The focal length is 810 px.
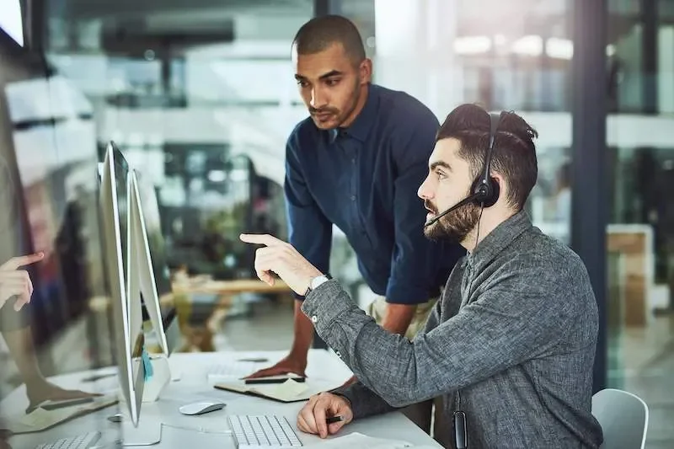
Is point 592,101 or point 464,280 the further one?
point 592,101

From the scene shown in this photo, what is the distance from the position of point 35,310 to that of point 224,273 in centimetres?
160

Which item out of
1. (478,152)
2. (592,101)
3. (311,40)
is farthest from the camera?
(592,101)

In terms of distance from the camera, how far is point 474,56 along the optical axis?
3566mm

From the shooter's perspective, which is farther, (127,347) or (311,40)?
(311,40)

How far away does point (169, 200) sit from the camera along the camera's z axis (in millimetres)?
3930

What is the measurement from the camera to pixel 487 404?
4.91ft

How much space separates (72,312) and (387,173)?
2.55m

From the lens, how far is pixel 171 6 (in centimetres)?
394

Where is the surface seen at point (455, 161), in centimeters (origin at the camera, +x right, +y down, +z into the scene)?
(24, -13, 164)

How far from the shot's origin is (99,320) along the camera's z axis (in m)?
4.46

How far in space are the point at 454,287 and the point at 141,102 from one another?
2.55 m

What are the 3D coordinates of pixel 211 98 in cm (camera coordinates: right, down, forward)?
(-60, -60, 390)

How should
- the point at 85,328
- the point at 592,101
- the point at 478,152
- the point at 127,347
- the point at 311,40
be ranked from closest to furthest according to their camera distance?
the point at 127,347 < the point at 478,152 < the point at 311,40 < the point at 592,101 < the point at 85,328

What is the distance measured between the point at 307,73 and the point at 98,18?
2187 mm

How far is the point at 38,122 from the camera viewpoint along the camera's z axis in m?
3.53

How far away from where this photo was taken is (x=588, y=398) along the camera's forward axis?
1520mm

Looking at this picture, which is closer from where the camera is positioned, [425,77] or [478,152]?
[478,152]

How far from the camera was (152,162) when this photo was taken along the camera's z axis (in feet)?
12.8

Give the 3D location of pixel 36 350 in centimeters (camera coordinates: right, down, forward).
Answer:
(-68, 29, 185)

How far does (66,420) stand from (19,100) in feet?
6.44

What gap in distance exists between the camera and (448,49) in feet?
11.7

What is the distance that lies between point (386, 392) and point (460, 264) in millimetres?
438
